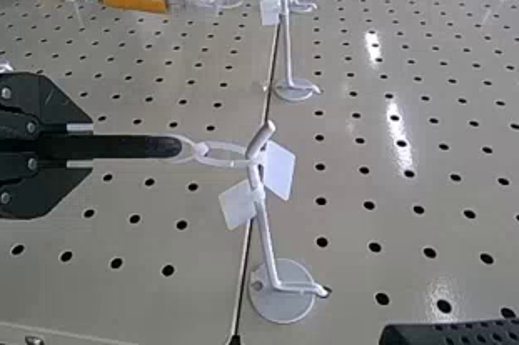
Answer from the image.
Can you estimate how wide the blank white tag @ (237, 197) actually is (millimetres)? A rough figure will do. about 12 millimeters
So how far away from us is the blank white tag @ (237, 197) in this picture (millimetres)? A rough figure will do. about 135 millimeters
